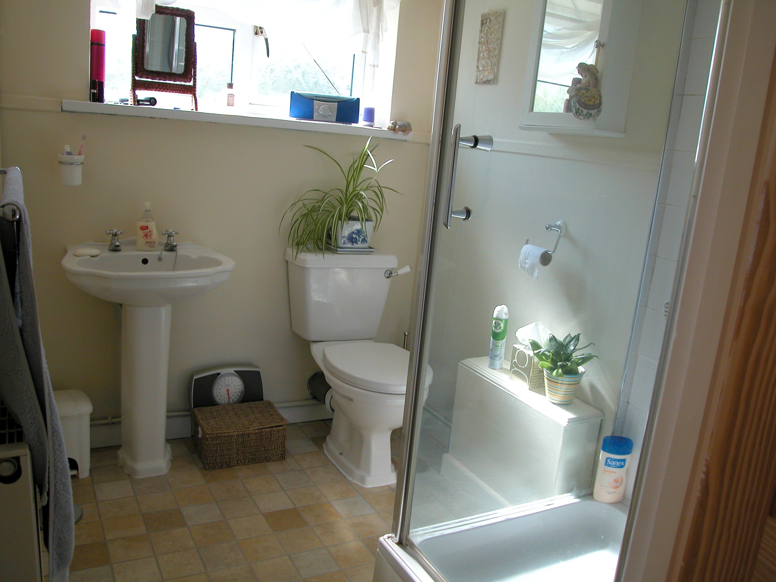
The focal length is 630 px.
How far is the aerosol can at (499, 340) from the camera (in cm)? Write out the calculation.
Opposite edges: (501, 304), (494, 368)
Actual size ≈ 23.9 cm
Size in pixels = sqrt((501 - 494)^2 + (368 - 304)^2) = 64 px
Depth = focal length * actual size / size in pixels = 630 * 23.9 / 64 = 235.3 cm
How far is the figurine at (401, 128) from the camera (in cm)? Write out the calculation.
Opposite edges: (388, 126), (411, 128)
Actual size ≈ 10.4 cm
Size in pixels = sqrt((411 - 388)^2 + (128 - 126)^2) = 23 px
Depth = focal length * actual size / size in pixels = 630 * 10.4 / 23 = 284.9 cm
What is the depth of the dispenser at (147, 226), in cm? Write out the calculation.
Opposite edges: (146, 202), (146, 250)
Actual size ≈ 17.7 cm
Size in pixels = 250 - 202 = 48 px
Depth = focal length * actual size / size in pixels = 630 * 17.7 / 48 = 232.3 cm
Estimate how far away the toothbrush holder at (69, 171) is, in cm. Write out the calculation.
Opposite edges: (71, 154), (71, 185)
Actual size ≈ 10.6 cm
Size in pixels = 185 - 154 = 31 px
Depth = focal length * actual size / size in pixels = 630 * 10.6 / 31 = 215.4 cm
